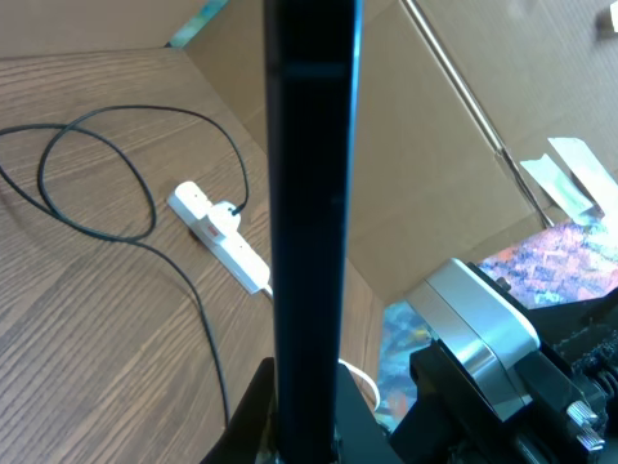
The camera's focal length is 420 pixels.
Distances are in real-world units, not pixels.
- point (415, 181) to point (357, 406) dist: 36.8 inches
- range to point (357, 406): 2.7 inches
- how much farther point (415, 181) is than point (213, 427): 18.3 inches
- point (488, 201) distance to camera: 37.2 inches
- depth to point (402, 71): 34.5 inches
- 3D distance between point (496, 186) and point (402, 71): 12.9 inches
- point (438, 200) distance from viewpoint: 38.1 inches
